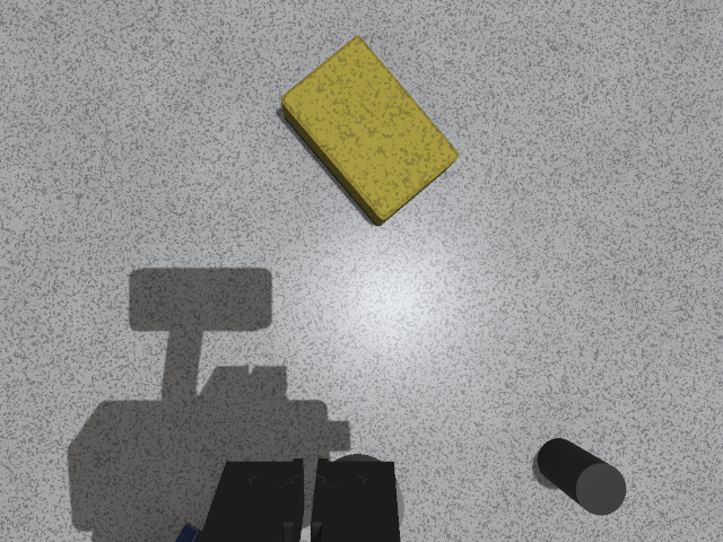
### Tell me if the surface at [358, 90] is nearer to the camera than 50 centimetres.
yes

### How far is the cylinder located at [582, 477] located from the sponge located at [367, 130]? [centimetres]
20.7 centimetres

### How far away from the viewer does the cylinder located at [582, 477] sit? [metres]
0.330 metres

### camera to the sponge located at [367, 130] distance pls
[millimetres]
356 millimetres

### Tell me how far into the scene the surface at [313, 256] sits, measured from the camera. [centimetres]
38.8 centimetres

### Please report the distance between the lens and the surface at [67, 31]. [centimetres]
38.6 centimetres

